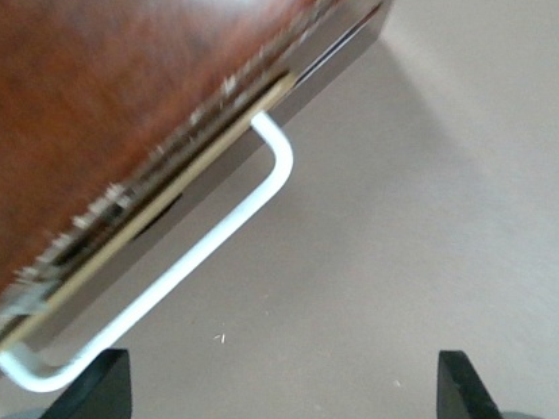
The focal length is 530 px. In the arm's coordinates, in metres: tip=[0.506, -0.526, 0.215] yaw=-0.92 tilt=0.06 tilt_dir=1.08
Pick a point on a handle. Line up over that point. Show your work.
Handle: at (19, 362)
Going straight down, the gripper lands at: (310, 254)
Offset right in the image ~ -0.128 m
Offset up in the image ~ -0.021 m
Image right, in the arm's axes = (cos(yaw), sin(yaw)) = (cos(-0.92), sin(-0.92)) = (0.606, -0.796)
Image up, in the arm's axes = (-sin(yaw), cos(yaw)) = (0.796, 0.606)
Move = offset right * image right + offset up * image up = -0.128 * (0.606, -0.796) + (-0.021) * (0.796, 0.606) = (-0.094, 0.089) m
Goal = tip + move = (0.506, -0.526) + (-0.094, 0.089) = (0.412, -0.437) m
Distance to move = sqrt((-0.094)**2 + 0.089**2) = 0.129 m
Lined up already (within 0.02 m)? 0.129 >= 0.02, so no
